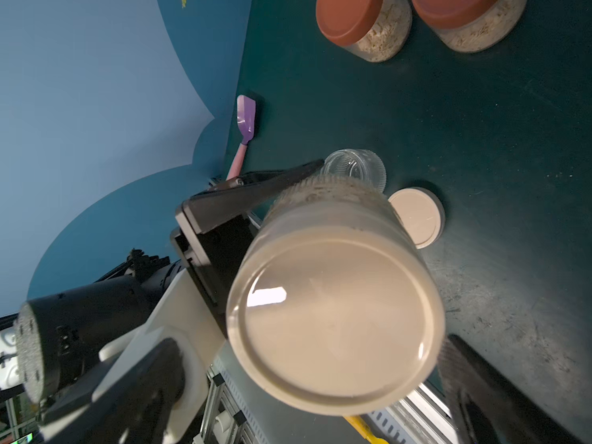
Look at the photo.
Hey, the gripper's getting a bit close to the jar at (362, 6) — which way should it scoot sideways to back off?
left

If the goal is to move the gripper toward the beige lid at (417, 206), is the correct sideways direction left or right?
right

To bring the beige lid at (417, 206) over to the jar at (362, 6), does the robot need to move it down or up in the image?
up

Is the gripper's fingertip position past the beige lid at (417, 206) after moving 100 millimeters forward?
no

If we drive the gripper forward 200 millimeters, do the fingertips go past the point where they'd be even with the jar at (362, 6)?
no

